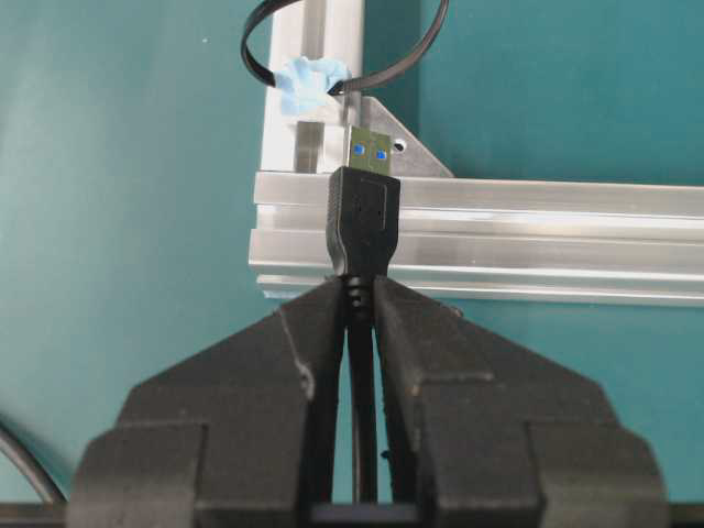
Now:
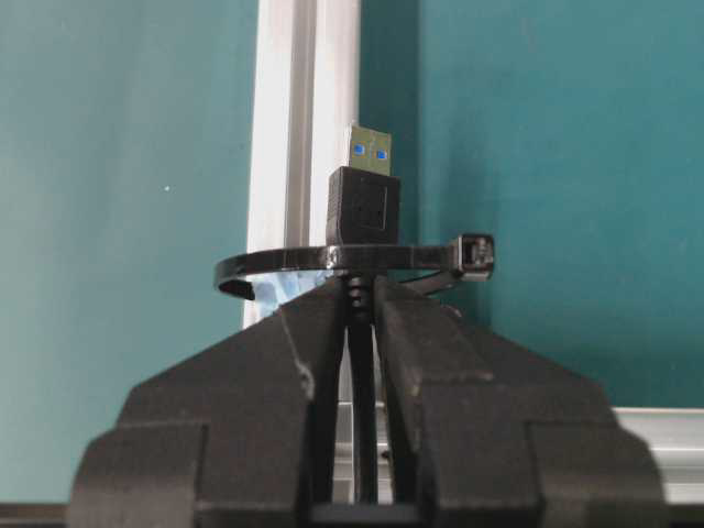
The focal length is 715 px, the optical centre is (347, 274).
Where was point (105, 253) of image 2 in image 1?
[152, 90]
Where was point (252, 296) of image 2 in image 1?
[274, 83]
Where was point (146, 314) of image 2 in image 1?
[185, 137]
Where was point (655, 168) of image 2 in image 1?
[626, 26]
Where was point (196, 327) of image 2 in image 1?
[227, 147]
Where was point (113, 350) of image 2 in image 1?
[157, 165]
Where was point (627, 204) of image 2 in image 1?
[602, 53]
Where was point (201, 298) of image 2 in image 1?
[232, 125]
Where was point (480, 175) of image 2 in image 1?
[473, 31]
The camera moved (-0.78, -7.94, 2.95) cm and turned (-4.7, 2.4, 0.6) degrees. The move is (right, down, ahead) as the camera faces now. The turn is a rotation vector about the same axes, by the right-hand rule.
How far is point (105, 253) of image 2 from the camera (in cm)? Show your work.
In image 1: (152, 90)
Lens distortion: small
Corrected for the turn = (152, 90) rotated by (4.7, -2.4, -0.6) degrees = (112, 25)
Shift in y = 25 - 253 = -228 px
Pixels from centre = 25 - 274 = -249 px
Depth = (focal length · move down - pixels from centre · move ahead) / shift = (715 · (-7.94) - (-249) · 2.95) / (-228) = (-5677.1 - (-734.55)) / (-228) = -4942.55 / (-228) = 21.7 cm
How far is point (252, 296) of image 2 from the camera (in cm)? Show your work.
In image 1: (274, 83)
Lens distortion: small
Corrected for the turn = (274, 83) rotated by (4.7, -2.4, -0.6) degrees = (239, 18)
Shift in y = 18 - 296 = -278 px
Pixels from centre = 18 - 274 = -256 px
Depth = (focal length · move down - pixels from centre · move ahead) / shift = (715 · (-7.94) - (-256) · 2.95) / (-278) = (-5677.1 - (-755.2)) / (-278) = -4921.9 / (-278) = 17.7 cm
